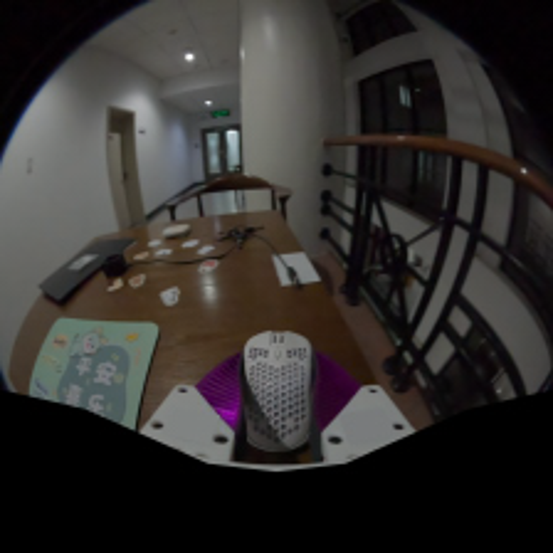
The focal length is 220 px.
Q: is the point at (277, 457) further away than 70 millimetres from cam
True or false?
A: true
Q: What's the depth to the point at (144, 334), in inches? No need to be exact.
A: 9
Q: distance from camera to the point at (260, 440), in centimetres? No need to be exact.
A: 10
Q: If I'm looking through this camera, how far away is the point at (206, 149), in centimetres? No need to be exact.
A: 568
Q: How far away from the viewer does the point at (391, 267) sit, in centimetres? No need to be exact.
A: 79
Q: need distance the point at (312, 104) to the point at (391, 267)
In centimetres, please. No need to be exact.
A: 118
